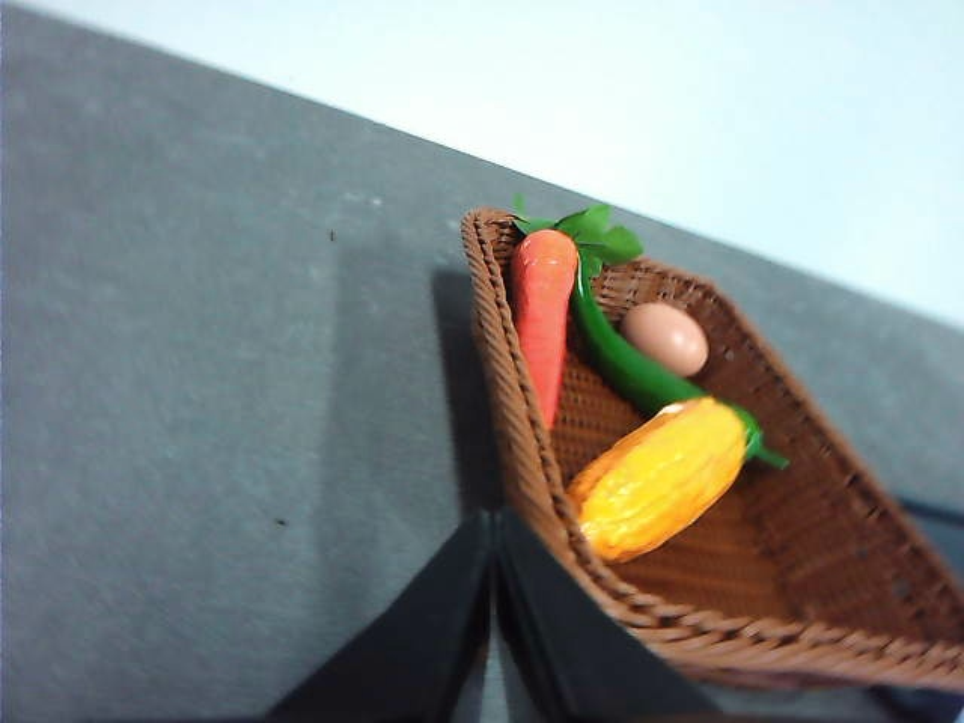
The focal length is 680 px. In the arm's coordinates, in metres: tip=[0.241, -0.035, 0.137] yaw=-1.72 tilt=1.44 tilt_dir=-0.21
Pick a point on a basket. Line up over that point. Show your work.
Basket: at (842, 595)
Going straight down, the gripper lands: below the image
Error right in the image ≈ 0.202 m
Error up in the image ≈ 0.125 m
Image right, in the arm's axes = (cos(yaw), sin(yaw)) = (cos(-1.72), sin(-1.72)) = (-0.149, -0.989)
Image up, in the arm's axes = (-sin(yaw), cos(yaw)) = (0.989, -0.149)
Move = error right · image right + error up · image up = 0.202 · (-0.149, -0.989) + 0.125 · (0.989, -0.149) = (0.094, -0.218) m
Goal = tip + move = (0.241, -0.035) + (0.094, -0.218) = (0.335, -0.253) m
Length of the move = √(0.094² + (-0.218)²) = 0.237 m
Lined up before the move (within 0.02 m)? 0.237 ≥ 0.02, so no
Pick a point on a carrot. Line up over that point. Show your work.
Carrot: at (543, 314)
Going straight down, the gripper lands: below the image
Error right in the image ≈ 0.051 m
Error up in the image ≈ 0.242 m
Image right, in the arm's axes = (cos(yaw), sin(yaw)) = (cos(-1.72), sin(-1.72)) = (-0.149, -0.989)
Image up, in the arm's axes = (-sin(yaw), cos(yaw)) = (0.989, -0.149)
Move = error right · image right + error up · image up = 0.051 · (-0.149, -0.989) + 0.242 · (0.989, -0.149) = (0.232, -0.086) m
Goal = tip + move = (0.241, -0.035) + (0.232, -0.086) = (0.473, -0.121) m
Length of the move = √(0.232² + (-0.086)²) = 0.247 m
Lined up before the move (within 0.02 m)? 0.247 ≥ 0.02, so no
